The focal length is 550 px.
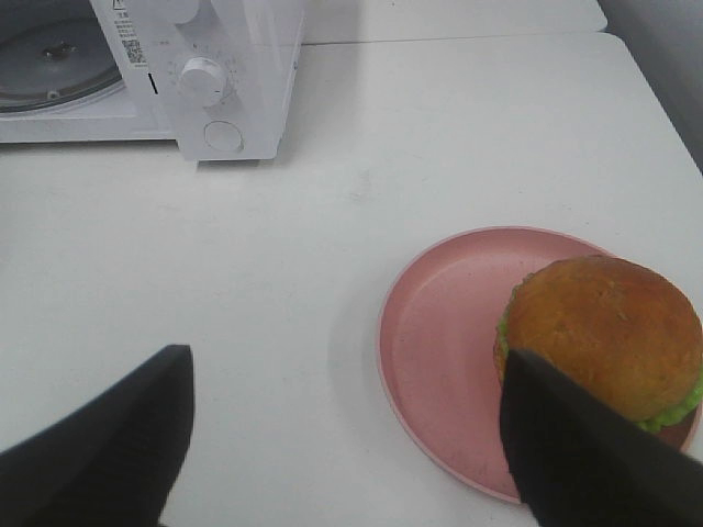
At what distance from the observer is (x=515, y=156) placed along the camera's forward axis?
530mm

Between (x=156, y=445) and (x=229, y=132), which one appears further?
(x=229, y=132)

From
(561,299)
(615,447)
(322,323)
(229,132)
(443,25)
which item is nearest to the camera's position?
(615,447)

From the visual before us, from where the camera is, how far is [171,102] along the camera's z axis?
1.596 ft

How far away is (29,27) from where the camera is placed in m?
0.645

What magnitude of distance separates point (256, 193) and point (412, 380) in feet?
0.799

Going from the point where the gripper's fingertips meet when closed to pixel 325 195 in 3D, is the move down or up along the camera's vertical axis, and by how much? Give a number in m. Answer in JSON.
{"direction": "up", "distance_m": 0.076}

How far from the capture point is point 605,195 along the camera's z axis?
19.20 inches

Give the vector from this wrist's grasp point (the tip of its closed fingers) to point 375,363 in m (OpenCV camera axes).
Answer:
(0.016, 0.056, 0.275)

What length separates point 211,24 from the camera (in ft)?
1.417

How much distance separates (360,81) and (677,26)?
0.373 meters

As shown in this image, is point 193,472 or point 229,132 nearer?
point 193,472

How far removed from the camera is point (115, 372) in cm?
40.7

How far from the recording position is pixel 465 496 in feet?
1.091

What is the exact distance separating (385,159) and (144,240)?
0.237 meters

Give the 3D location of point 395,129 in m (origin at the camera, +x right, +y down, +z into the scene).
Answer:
(0.045, -0.119, 0.571)

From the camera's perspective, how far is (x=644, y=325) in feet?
0.899

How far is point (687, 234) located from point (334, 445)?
13.01 inches

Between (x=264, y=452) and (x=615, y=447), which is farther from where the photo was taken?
(x=264, y=452)

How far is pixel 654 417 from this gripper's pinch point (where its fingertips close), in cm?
24.2

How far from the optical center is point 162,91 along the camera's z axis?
479 millimetres

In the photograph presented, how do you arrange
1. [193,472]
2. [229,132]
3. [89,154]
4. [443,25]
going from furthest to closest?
[443,25], [89,154], [229,132], [193,472]

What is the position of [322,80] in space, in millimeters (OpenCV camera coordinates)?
(-35, -189, 638)

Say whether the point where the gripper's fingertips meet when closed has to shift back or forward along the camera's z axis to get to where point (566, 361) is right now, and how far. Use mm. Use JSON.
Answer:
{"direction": "forward", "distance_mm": 162}

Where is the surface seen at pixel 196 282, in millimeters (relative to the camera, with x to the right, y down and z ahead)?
(-130, 33, 456)

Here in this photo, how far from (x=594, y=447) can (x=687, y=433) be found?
0.963 ft
